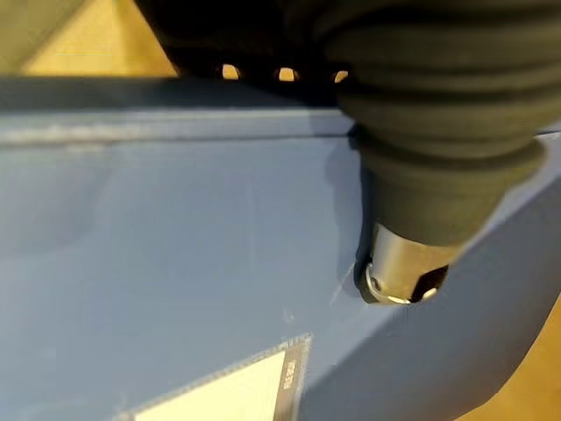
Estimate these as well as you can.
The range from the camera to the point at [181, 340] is 0.076 metres.
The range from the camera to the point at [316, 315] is 0.096 metres.
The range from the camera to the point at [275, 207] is 0.071 metres.
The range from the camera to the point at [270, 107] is 0.060 metres.
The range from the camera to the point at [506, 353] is 0.188 metres.
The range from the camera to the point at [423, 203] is 0.070 metres.
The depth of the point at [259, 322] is 0.086 metres.
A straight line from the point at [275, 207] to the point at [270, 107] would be 0.024 metres long.
